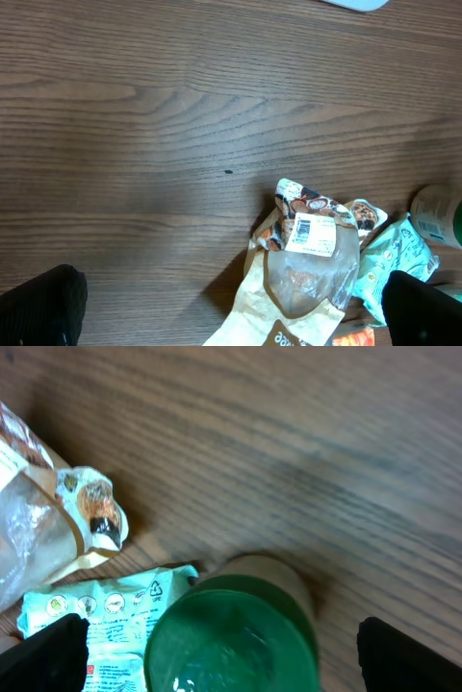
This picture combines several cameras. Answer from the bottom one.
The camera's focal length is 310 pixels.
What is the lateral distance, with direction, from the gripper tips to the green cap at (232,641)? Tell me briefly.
That's 0.001 meters right.
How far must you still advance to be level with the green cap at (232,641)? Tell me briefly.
Close to 0.007 meters.
